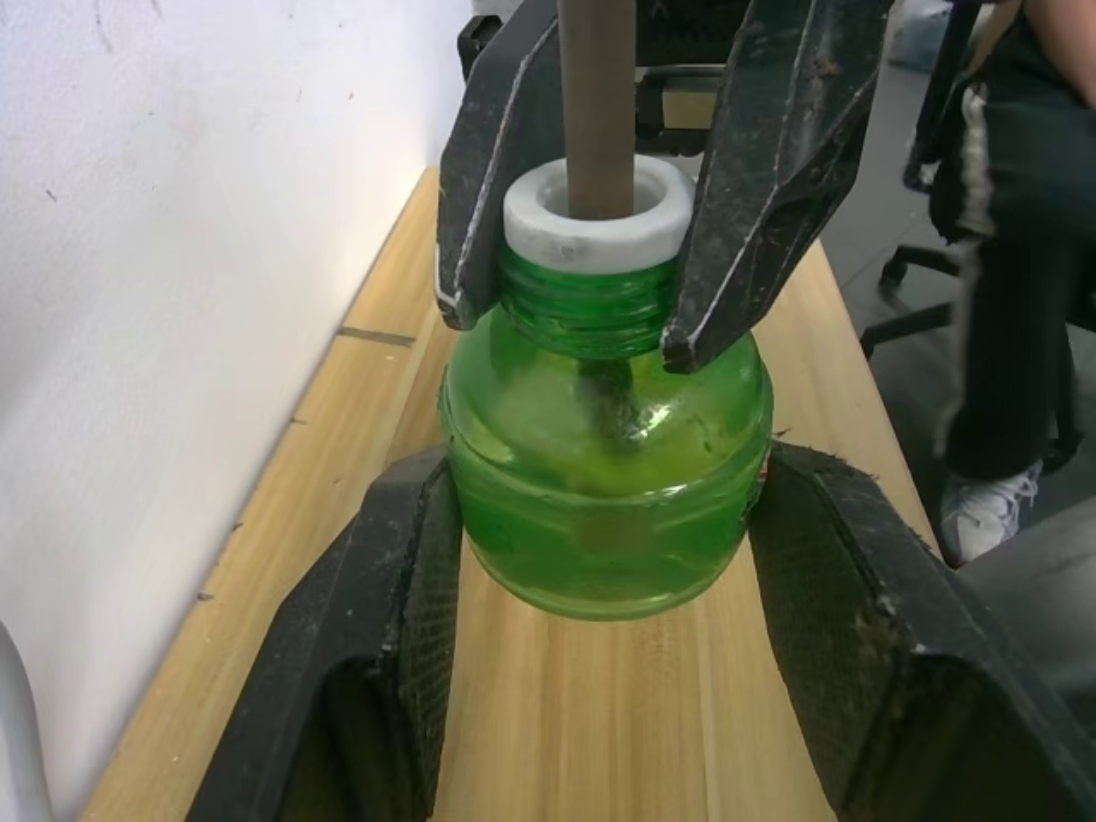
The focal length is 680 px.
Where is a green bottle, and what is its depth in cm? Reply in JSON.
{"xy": [607, 471], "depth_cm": 7.6}
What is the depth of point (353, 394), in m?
0.341
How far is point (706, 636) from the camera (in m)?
0.237
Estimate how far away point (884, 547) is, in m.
0.066
